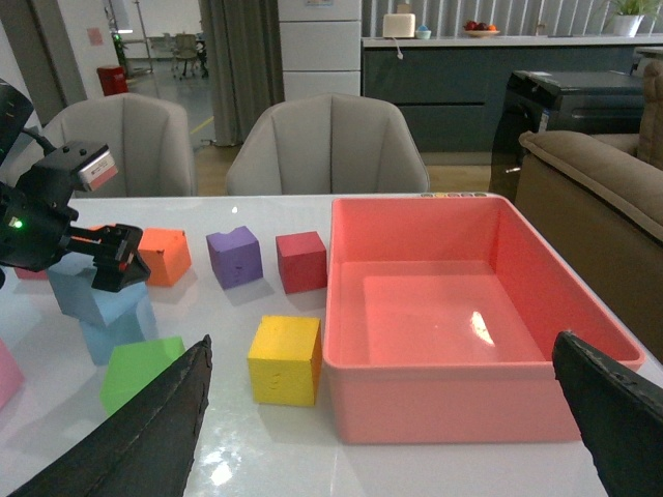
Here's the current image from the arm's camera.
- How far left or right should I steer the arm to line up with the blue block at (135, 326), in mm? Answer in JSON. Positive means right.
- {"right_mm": -221}
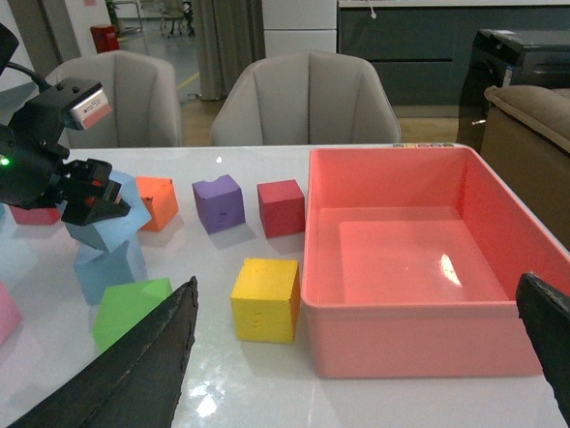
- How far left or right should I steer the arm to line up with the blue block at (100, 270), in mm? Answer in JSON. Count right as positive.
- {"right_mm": -247}
